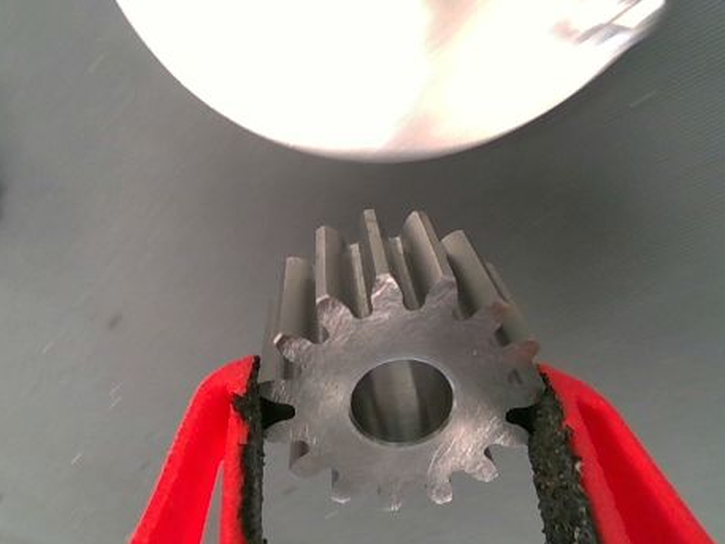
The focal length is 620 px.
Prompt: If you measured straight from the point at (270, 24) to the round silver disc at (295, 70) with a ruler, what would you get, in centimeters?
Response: roughly 1.2 centimeters

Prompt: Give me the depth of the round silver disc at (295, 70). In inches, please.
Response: The camera is 5.5 inches from the round silver disc at (295, 70).

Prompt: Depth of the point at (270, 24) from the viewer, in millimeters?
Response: About 136 millimeters.

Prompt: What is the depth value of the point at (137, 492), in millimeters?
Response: Roughly 200 millimeters.

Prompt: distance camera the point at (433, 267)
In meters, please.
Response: Its depth is about 0.085 meters.

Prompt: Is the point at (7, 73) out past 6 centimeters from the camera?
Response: yes

